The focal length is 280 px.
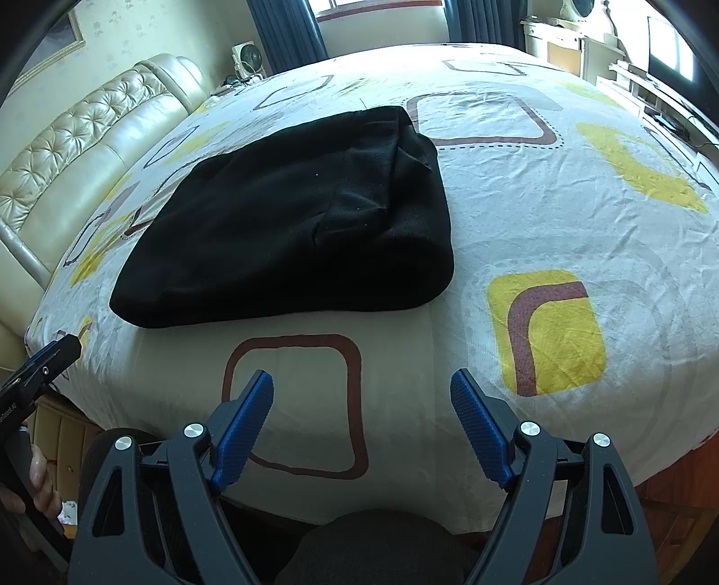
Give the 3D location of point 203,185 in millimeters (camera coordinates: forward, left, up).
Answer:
(258, 181, 132)

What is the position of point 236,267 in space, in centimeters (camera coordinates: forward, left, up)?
(16.4, 8.1, 2.2)

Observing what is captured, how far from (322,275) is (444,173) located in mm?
171

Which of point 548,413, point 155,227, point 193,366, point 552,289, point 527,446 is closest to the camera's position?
point 527,446

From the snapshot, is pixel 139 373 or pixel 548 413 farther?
pixel 139 373

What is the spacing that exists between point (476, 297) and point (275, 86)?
116.0 cm

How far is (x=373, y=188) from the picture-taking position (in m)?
0.164

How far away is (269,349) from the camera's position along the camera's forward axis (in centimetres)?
17.6

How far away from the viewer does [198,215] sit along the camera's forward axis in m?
0.219

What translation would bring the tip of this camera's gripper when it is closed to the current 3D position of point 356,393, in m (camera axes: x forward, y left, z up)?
(0.020, 0.005, -0.015)

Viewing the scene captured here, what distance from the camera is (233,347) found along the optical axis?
0.184 metres

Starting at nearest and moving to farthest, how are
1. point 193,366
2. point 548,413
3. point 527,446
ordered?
point 527,446
point 548,413
point 193,366

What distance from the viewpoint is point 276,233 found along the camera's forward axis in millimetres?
172

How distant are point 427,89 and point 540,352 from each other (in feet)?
1.703

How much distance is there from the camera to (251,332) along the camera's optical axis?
0.187m

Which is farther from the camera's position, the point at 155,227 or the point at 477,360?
the point at 155,227

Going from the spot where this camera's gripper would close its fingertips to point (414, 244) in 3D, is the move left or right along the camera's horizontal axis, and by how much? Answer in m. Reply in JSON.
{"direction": "right", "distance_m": 0.026}

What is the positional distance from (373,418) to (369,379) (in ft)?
0.074

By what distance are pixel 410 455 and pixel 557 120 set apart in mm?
481

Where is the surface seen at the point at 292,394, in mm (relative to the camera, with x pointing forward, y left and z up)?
(156, 42, -56)

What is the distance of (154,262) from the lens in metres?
0.194

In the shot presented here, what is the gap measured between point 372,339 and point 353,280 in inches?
1.47

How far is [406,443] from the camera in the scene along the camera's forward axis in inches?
5.35

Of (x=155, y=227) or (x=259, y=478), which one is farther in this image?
(x=155, y=227)

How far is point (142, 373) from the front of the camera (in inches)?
7.55

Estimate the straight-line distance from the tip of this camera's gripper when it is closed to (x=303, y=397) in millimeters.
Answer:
48

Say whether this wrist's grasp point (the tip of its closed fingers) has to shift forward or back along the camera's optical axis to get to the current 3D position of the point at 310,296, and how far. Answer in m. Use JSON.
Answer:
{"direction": "forward", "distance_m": 0.042}
